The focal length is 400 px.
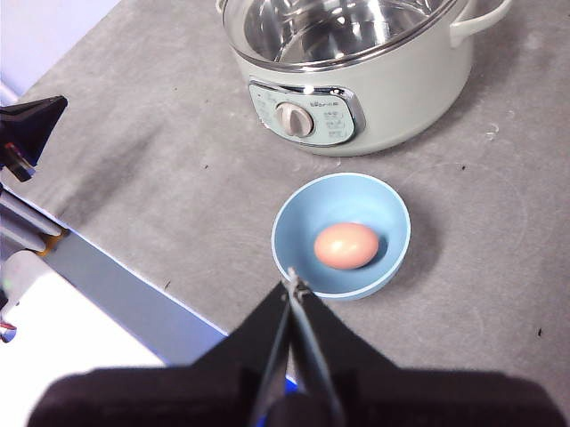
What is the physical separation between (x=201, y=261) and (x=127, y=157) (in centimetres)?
22.9

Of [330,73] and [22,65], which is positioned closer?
[330,73]

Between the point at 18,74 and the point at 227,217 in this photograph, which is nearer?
the point at 227,217

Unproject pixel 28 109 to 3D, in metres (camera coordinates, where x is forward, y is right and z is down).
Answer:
(0.442, -0.289, -0.112)

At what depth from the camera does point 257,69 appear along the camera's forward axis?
37.0 cm

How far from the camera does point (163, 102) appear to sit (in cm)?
61.0

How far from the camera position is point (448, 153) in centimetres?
41.4

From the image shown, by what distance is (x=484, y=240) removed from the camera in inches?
14.09

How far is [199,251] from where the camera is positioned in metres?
0.447

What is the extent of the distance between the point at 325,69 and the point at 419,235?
174 millimetres

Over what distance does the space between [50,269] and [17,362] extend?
11.3 cm

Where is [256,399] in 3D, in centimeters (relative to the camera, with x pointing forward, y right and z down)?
(7.2, -0.6, 3.3)

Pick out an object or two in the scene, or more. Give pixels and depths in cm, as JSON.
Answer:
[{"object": "brown egg", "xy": [346, 246], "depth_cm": 34.6}, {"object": "bowl", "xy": [293, 208], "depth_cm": 38.1}]

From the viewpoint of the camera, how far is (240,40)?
1.328 feet

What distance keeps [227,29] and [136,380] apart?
41.7cm

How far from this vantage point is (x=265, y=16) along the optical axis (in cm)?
45.7

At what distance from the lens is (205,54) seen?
64.2 centimetres

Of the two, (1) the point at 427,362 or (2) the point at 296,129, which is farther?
(2) the point at 296,129
